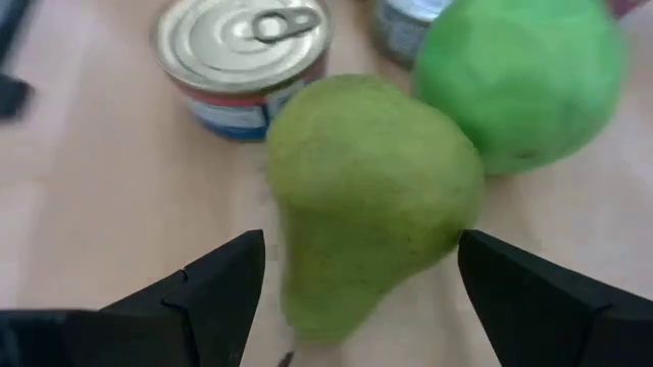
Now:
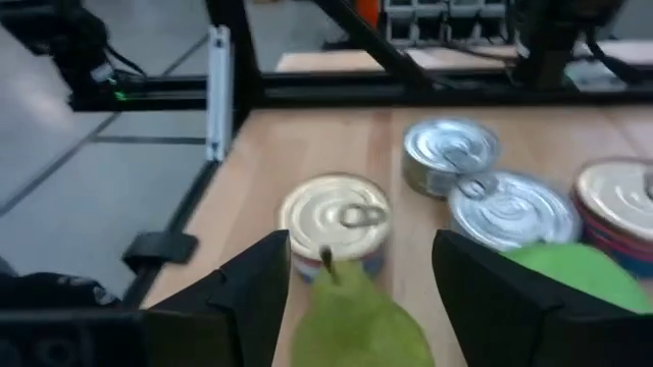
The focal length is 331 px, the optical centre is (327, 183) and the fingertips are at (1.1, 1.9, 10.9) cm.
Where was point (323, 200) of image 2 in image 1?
[222, 12]
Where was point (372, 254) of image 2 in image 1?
[313, 66]
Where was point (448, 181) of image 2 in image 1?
out of view
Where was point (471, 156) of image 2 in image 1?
out of view
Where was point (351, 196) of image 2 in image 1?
[261, 1]
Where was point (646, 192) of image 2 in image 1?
out of view
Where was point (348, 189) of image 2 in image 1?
out of view
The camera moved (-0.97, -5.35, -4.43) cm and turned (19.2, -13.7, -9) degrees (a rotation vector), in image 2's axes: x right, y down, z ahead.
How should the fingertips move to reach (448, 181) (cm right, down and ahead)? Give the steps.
In image 1: out of view, so can't triangulate
Depth by eye ≈ 27.8 cm
Right of the camera = (x - centre x) × depth / focal length = (448 - 327) × 27.8 / 331 = 10.2 cm
Down from the camera = (y - centre y) × depth / focal length = (181 - 183) × 27.8 / 331 = -0.2 cm
Offset = (right, down, depth) - fingertips = (10.2, -0.2, 27.8) - (1.1, 1.9, 10.9) = (9.1, -2.1, 16.9) cm
Between the fingers? no
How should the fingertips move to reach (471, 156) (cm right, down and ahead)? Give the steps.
In image 1: out of view, so can't triangulate
Depth by eye ≈ 28.4 cm
Right of the camera = (x - centre x) × depth / focal length = (471 - 327) × 28.4 / 331 = 12.4 cm
Down from the camera = (y - centre y) × depth / focal length = (156 - 183) × 28.4 / 331 = -2.3 cm
Offset = (right, down, depth) - fingertips = (12.4, -2.3, 28.4) - (1.1, 1.9, 10.9) = (11.3, -4.2, 17.5) cm
Between the fingers? no
